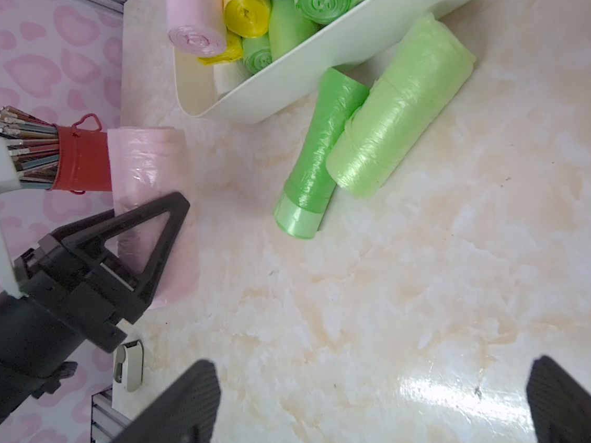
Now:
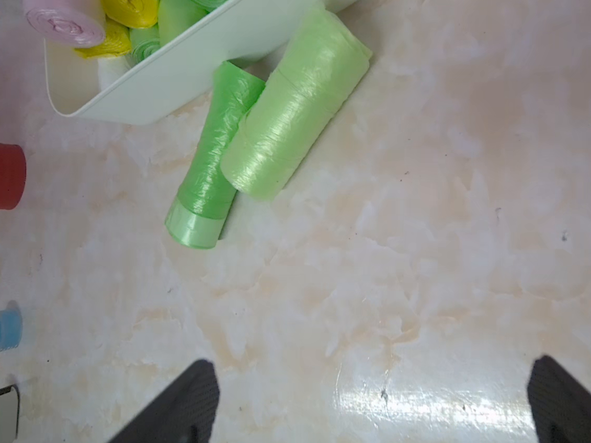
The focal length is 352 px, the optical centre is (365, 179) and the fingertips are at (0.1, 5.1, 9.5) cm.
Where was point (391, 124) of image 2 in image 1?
[492, 129]
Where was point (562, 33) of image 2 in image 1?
out of view
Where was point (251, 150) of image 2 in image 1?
[356, 153]
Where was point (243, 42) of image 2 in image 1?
[349, 51]
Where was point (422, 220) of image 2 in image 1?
[524, 226]
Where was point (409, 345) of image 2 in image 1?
[505, 347]
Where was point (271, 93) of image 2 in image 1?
[377, 100]
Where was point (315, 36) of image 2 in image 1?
[423, 46]
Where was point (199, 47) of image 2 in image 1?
[310, 57]
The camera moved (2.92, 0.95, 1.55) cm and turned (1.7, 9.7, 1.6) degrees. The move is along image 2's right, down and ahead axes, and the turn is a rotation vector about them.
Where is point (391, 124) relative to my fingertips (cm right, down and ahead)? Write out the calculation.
Same point in image 1: (492, 129)
Lens distortion: small
Without the rotation = (492, 129) rotated by (-1.7, -9.7, -1.6) degrees = (426, 139)
Parallax in x = 426 - 391 = 35 px
Pixels from centre = 426 - 365 = 61 px
Depth = (focal length * move right - pixels from centre * move ahead) / parallax = (352 * 2.92 - 61 * 1.55) / 35 = (1027.84 - 94.55) / 35 = 933.29 / 35 = 26.7 cm
Right of the camera ≈ 1.9 cm
Down from the camera ≈ -3.8 cm
Offset = (right, down, depth) - fingertips = (1.9, -3.8, 26.7) - (0.1, 5.1, 9.5) = (1.8, -8.9, 17.2) cm
Between the fingers? no
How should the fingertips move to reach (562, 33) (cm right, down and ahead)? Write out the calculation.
Same point in image 1: out of view, so can't triangulate
Depth by eye ≈ 21.6 cm
Right of the camera ≈ 12.1 cm
Down from the camera ≈ -8.4 cm
Offset = (right, down, depth) - fingertips = (12.1, -8.4, 21.6) - (0.1, 5.1, 9.5) = (12.0, -13.5, 12.1) cm
Between the fingers? no
